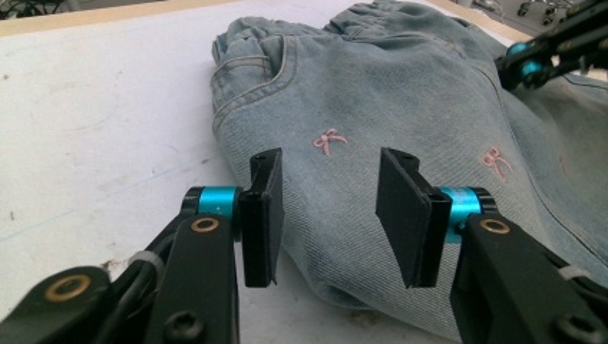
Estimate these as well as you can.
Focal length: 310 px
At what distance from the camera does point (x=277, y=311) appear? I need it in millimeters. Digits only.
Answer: 137
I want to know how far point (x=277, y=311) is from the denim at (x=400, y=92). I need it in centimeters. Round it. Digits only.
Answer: 15
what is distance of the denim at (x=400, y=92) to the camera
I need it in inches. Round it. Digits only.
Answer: 8
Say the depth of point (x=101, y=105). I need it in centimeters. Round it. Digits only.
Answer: 21
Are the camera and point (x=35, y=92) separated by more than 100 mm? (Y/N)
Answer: Y
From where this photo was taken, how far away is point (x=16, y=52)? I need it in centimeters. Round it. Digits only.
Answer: 24
